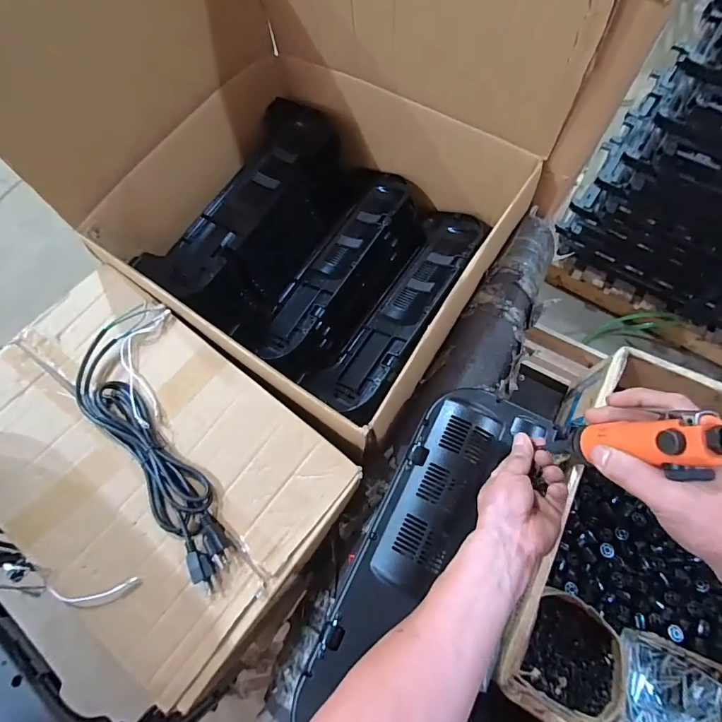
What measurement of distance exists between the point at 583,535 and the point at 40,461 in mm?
812

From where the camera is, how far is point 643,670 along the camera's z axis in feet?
1.997

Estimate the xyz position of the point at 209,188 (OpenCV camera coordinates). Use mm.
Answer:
(-303, -345, 830)

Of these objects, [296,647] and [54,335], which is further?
[54,335]

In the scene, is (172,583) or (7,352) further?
(7,352)

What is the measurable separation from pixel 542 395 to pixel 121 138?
867 mm

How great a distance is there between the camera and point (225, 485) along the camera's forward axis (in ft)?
1.824

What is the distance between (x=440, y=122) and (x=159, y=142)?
492mm

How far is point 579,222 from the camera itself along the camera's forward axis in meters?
1.413

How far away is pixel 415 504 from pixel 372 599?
119mm

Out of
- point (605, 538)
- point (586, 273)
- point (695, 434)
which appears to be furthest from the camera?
point (586, 273)

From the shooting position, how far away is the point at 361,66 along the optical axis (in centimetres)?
72.6

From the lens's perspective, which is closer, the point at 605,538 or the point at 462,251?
the point at 605,538

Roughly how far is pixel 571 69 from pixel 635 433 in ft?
1.582

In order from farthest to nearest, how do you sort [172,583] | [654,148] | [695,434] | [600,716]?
[654,148] > [600,716] > [172,583] > [695,434]

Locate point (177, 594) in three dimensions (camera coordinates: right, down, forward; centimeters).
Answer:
(-22.4, 28.5, 50.7)

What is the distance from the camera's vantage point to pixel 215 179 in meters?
0.830

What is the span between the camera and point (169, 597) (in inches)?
19.83

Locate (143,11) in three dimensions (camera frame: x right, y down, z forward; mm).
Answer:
(-316, -506, 601)

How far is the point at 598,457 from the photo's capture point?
364 mm

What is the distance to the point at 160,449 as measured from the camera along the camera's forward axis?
22.30 inches

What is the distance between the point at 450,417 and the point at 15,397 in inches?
24.58

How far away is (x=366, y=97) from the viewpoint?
2.530ft
